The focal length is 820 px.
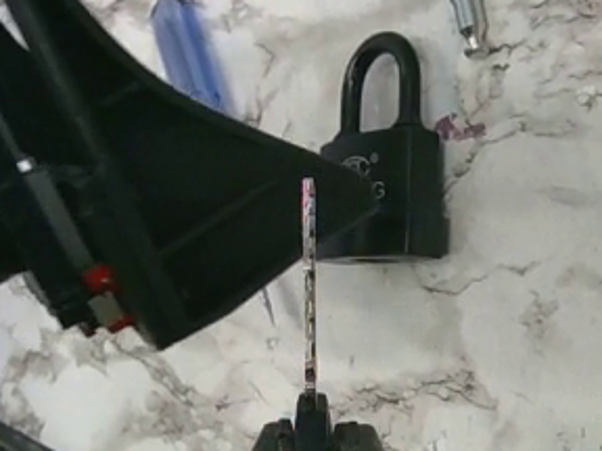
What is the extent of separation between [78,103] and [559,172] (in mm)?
156

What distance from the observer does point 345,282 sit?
0.356 metres

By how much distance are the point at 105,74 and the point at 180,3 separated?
10.14 inches

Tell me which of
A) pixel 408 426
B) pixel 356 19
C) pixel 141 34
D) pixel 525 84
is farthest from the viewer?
pixel 141 34

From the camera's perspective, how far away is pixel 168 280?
21.6 cm

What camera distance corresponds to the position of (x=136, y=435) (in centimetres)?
50.6

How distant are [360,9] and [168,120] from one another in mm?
157

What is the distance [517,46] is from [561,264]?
78 millimetres

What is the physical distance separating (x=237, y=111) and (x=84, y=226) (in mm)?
210

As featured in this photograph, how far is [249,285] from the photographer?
0.764 feet

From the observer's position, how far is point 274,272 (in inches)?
9.39

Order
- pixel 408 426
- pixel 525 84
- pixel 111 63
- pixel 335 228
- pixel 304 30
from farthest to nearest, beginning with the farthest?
pixel 304 30
pixel 408 426
pixel 525 84
pixel 335 228
pixel 111 63

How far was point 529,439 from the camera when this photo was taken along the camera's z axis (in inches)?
10.86

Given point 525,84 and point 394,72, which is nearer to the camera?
point 525,84

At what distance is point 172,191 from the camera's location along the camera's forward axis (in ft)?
0.741

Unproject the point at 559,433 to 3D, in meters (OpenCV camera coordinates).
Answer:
(0.088, 0.070, 0.266)

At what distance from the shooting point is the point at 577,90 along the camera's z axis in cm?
26.9

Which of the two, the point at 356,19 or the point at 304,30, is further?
the point at 304,30

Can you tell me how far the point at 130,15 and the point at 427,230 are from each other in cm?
29.7

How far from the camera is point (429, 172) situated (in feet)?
0.997

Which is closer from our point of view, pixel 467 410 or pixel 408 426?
pixel 467 410

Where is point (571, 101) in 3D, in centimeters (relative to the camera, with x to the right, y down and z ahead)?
(8.9, -4.1, 27.1)

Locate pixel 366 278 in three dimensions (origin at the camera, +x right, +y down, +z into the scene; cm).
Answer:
(2.8, 2.3, 34.5)
